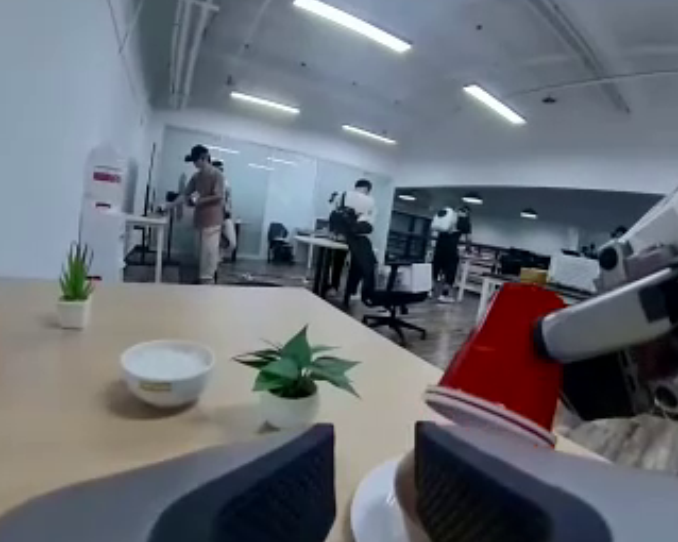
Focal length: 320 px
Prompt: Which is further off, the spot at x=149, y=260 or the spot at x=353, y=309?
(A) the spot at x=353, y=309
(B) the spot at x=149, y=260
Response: (B) the spot at x=149, y=260

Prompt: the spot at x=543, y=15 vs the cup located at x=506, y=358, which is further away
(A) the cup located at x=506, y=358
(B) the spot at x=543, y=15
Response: (B) the spot at x=543, y=15

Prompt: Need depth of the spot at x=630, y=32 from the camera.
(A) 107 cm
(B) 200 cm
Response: (B) 200 cm

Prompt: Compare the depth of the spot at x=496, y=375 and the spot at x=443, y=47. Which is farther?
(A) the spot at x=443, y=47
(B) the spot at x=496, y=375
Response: (A) the spot at x=443, y=47

